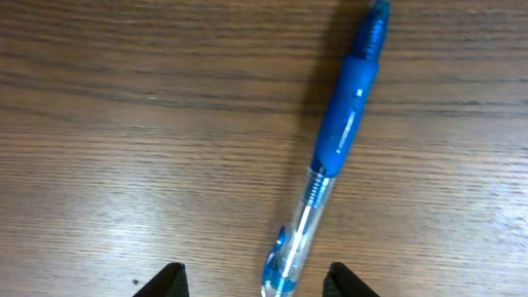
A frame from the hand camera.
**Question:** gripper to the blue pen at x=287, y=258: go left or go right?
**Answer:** right

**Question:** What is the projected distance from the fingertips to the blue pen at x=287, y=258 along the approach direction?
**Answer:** 0.039 meters

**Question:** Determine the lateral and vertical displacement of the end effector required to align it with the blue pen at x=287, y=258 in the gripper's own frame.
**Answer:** 0.012 meters right, 0.028 meters down

